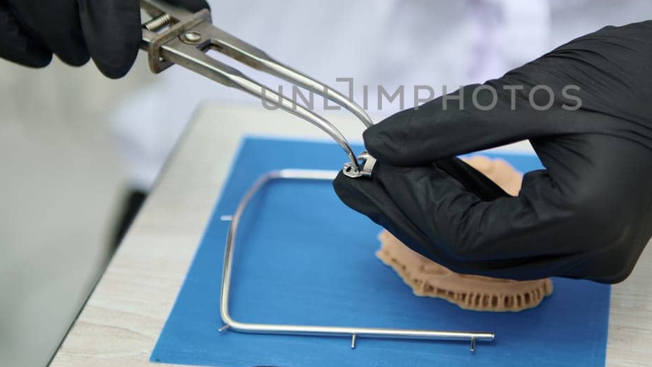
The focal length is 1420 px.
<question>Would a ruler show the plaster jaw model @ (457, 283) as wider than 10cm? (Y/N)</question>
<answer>N</answer>
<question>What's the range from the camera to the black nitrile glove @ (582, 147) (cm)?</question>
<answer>approximately 47.7cm</answer>
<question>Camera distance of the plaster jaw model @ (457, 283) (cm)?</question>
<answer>approximately 50.7cm</answer>
